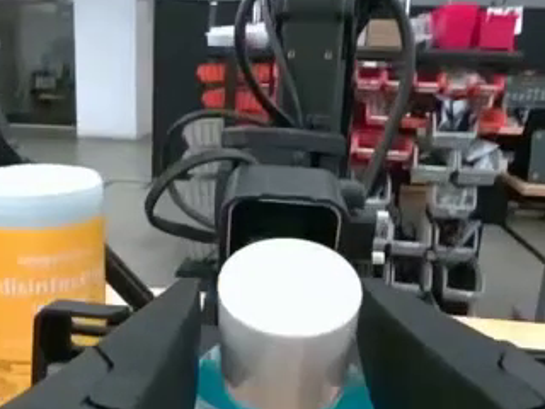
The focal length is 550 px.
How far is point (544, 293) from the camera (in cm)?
238.5
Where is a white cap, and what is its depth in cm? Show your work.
Position in the image: (286, 280)
Edge pixels: (220, 328), (355, 328)
Apparent span = 355 - 220 = 135 px
Real span ≈ 2.0 cm
Depth = focal length × real span / apparent span = 550 × 2.0 / 135 = 8.1 cm
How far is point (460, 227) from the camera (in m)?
2.070
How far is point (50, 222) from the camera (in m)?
0.401
